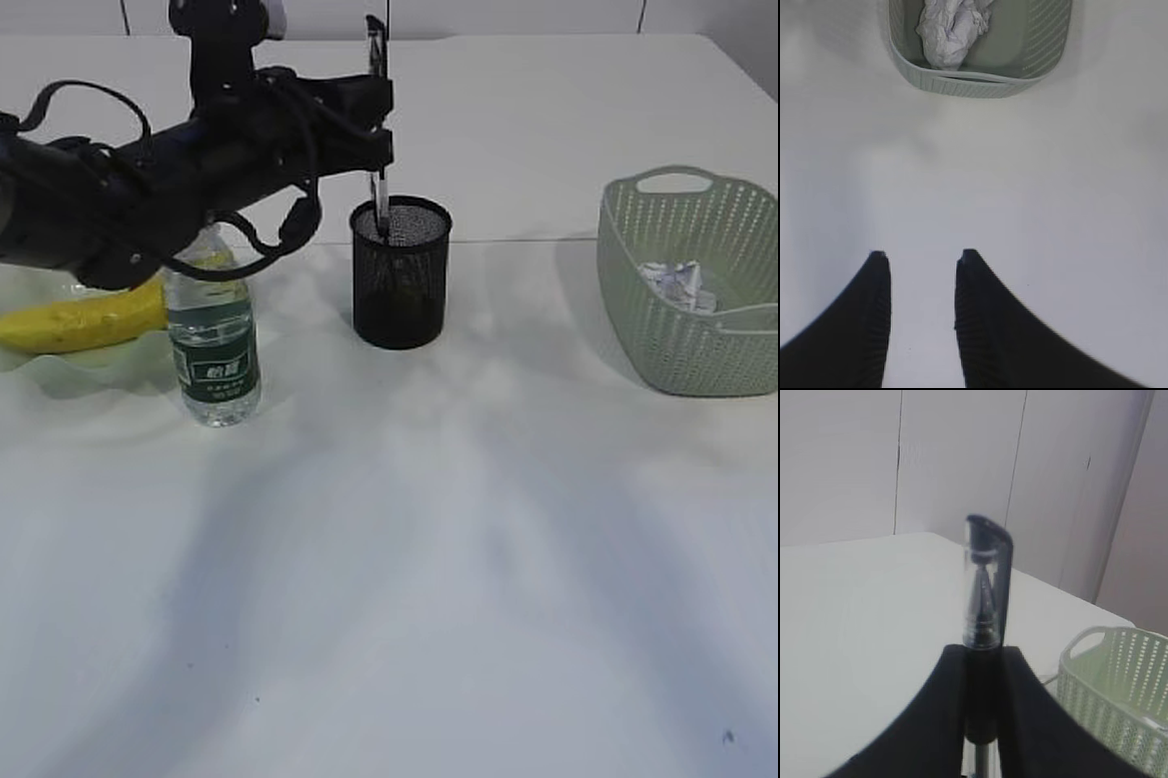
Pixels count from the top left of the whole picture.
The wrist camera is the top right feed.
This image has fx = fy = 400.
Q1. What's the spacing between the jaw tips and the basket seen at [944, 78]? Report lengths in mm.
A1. 241 mm

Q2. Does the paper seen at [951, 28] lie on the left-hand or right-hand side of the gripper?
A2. Right

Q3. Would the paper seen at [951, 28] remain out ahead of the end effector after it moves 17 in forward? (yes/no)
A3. No

